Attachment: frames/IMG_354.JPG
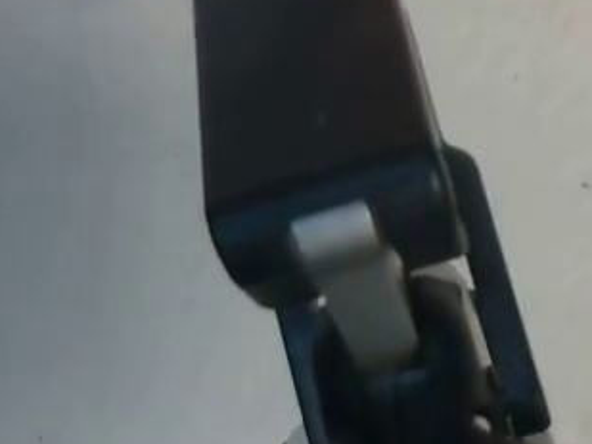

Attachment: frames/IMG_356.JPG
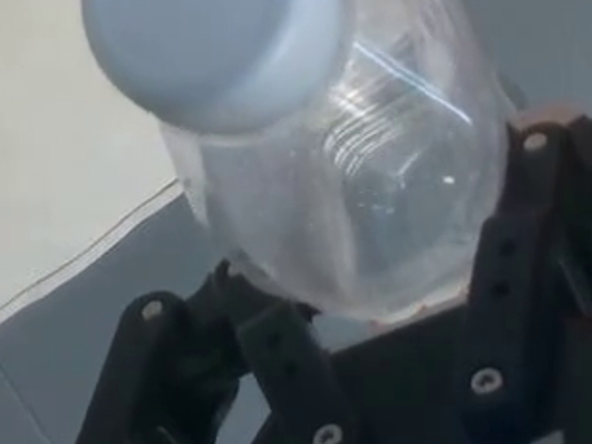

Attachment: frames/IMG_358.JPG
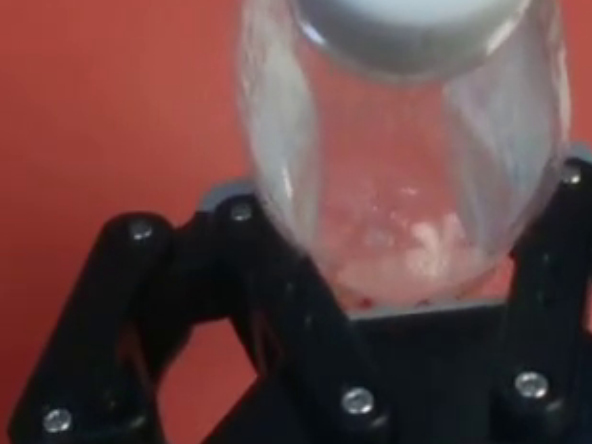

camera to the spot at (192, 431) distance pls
It's 40.6 cm away.
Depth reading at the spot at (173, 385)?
40.7 cm or so.
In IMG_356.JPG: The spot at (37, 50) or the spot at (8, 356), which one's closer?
The spot at (37, 50), by the look of it.
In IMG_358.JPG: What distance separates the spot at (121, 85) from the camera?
Around 41.6 cm.
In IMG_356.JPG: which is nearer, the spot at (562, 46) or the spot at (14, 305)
The spot at (14, 305), it seems.
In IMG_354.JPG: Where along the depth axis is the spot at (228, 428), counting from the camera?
That's 51.7 cm.
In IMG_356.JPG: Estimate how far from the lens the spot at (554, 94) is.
120.5 cm or so.
